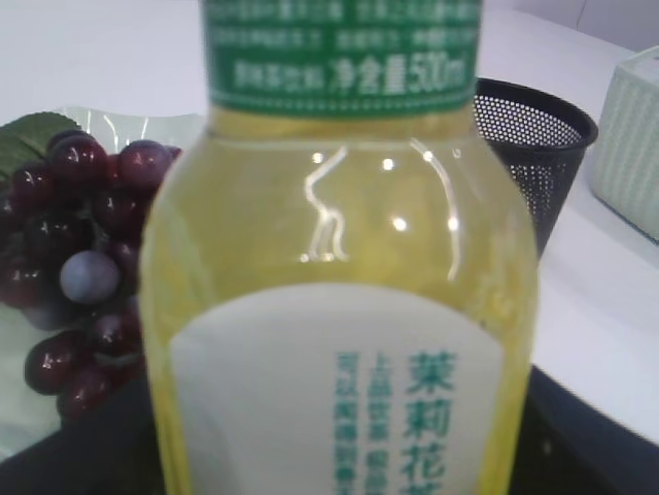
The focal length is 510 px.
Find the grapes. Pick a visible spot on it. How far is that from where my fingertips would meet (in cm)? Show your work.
Where the fingertips would meet: at (339, 364), depth ≈ 12.0 cm
Grapes: at (72, 278), depth ≈ 16.7 cm
Forward = object depth - fingertip depth = 16.7 - 12.0 = 4.7 cm
Right of the fingertips ≈ -8.7 cm
Down from the fingertips ≈ -1.6 cm
Straight-line distance = sqrt(forward^2 + right^2 + down^2) = sqrt(4.7^2 + (-8.7)^2 + (-1.6)^2) = 10.0 cm
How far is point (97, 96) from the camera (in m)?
0.43
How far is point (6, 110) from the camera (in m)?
0.39
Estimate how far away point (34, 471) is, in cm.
6.5
